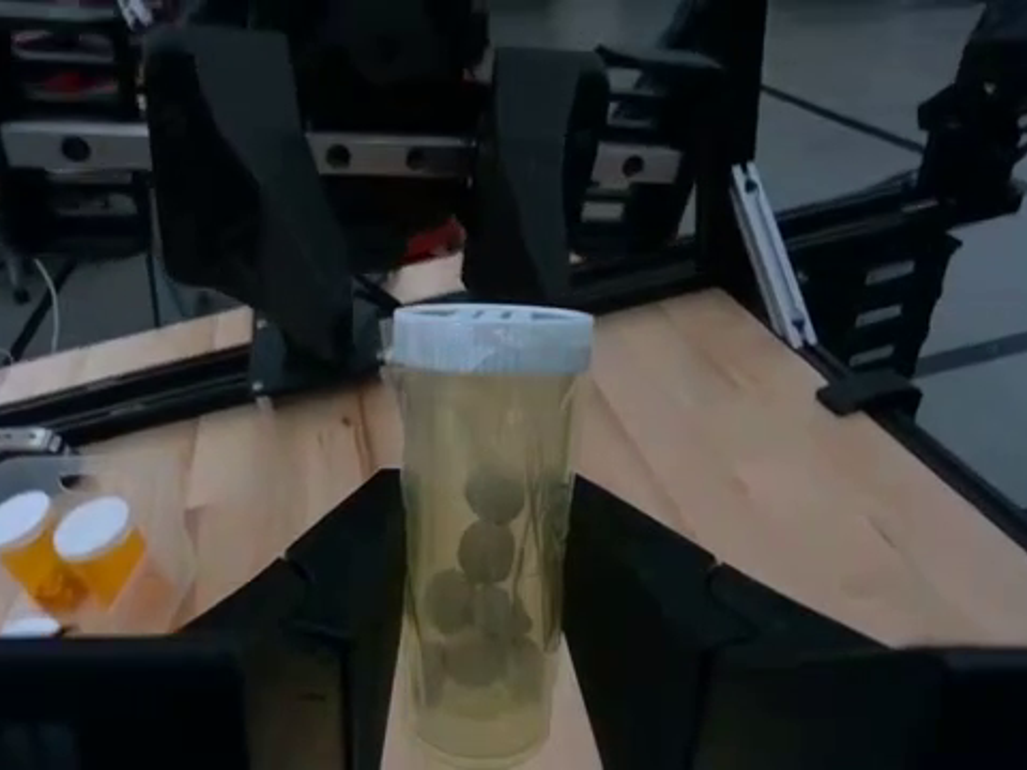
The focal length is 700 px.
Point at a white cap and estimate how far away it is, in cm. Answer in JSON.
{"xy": [452, 339], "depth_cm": 8.6}
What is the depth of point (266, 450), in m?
0.553
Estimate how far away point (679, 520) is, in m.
0.419
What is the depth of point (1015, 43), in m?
0.536
